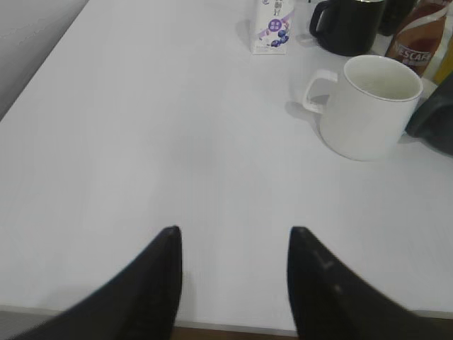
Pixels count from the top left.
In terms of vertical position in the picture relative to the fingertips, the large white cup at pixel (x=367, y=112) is further up.
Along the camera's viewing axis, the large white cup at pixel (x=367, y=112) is 14.0 inches out.
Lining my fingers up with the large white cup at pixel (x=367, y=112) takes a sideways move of 5.4 inches right.
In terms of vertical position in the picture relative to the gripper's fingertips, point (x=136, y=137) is further up.
